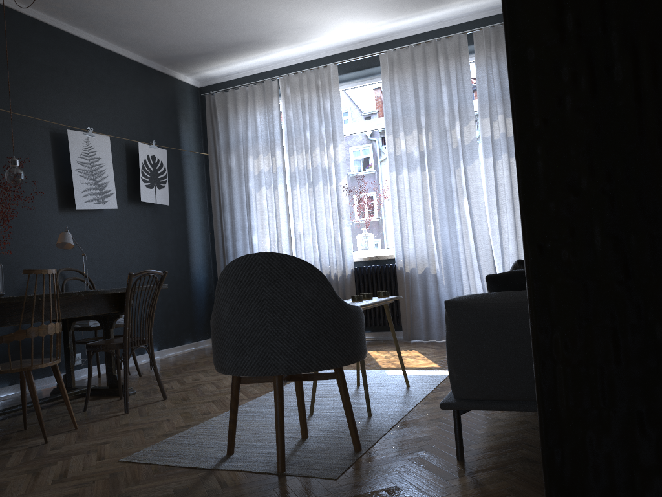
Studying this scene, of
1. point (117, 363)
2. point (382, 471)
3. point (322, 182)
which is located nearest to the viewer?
point (382, 471)

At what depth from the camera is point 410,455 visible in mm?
2183

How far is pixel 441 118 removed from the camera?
207 inches

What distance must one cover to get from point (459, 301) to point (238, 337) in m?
0.82

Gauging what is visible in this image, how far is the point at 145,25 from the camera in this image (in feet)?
16.5

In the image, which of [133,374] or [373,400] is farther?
[133,374]

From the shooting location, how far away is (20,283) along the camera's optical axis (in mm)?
4317

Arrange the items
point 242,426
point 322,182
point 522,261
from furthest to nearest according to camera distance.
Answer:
point 322,182 > point 242,426 > point 522,261

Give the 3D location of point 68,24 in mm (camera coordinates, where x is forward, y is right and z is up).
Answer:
(4894, -2238, 1991)

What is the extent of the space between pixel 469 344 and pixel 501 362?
12cm

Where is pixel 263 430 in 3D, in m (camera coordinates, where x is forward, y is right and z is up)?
(2.68, -0.32, -0.81)

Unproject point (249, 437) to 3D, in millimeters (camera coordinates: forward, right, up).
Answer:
(2595, -370, -812)

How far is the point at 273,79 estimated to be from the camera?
6.21 m

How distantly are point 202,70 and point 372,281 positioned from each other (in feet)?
9.68

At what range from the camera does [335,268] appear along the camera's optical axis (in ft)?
18.8

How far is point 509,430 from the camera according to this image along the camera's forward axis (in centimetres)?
239

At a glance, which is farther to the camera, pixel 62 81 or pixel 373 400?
pixel 62 81

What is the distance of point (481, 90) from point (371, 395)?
318cm

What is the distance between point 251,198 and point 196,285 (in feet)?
3.70

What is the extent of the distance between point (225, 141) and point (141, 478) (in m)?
4.61

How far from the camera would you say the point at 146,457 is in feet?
7.92

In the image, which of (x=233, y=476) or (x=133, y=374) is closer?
(x=233, y=476)

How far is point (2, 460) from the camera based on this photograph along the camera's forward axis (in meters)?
2.55
